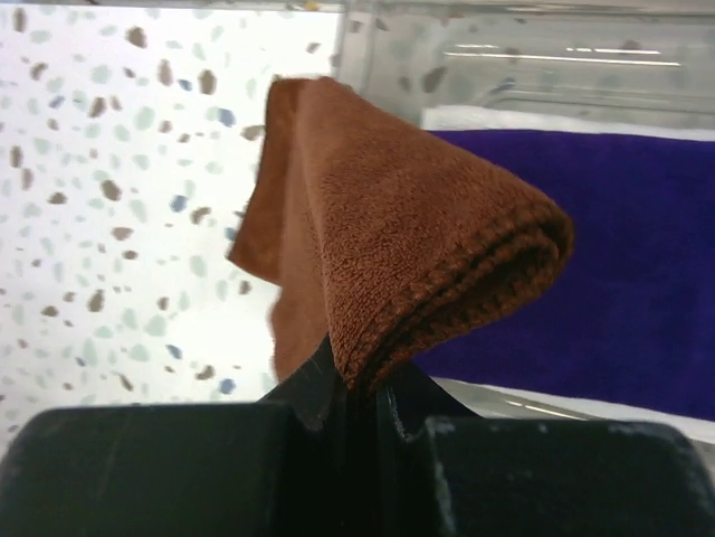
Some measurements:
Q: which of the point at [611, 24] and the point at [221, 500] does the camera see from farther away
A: the point at [611, 24]
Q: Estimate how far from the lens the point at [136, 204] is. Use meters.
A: 0.373 m
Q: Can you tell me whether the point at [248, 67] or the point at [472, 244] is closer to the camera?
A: the point at [472, 244]
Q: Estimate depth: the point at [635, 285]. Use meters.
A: 0.245 m
